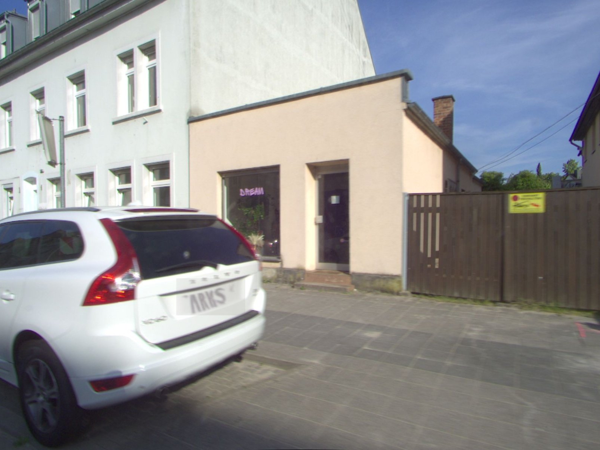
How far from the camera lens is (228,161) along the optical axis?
882 centimetres

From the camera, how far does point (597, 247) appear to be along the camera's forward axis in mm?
5178

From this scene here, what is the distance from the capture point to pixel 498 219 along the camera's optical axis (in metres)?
5.86

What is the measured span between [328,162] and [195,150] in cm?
386

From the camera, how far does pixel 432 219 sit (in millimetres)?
6346

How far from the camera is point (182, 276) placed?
2587 mm

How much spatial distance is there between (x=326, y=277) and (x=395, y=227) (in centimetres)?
169

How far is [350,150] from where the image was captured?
7134 millimetres

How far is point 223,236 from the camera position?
3262 mm

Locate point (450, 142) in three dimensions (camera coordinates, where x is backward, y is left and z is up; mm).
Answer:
(-9443, -3857, 2028)

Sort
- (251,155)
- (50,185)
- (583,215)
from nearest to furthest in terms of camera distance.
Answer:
(583,215) → (251,155) → (50,185)

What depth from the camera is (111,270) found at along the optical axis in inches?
93.4

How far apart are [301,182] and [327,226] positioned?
7.53 feet

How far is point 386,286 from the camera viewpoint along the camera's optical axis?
264 inches

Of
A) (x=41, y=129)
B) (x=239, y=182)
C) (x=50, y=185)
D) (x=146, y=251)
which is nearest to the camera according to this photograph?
(x=146, y=251)

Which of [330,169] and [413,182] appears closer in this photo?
[413,182]

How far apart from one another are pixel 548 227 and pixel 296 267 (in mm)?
4504

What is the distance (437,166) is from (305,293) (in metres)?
4.65

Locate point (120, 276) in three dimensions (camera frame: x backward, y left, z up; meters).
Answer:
(-2.31, 1.13, -0.31)

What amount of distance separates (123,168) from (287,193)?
6.15 metres

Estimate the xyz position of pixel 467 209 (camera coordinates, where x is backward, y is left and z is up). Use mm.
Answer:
(-6049, -2745, 243)

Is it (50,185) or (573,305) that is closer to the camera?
(573,305)

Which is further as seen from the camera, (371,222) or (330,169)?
(330,169)
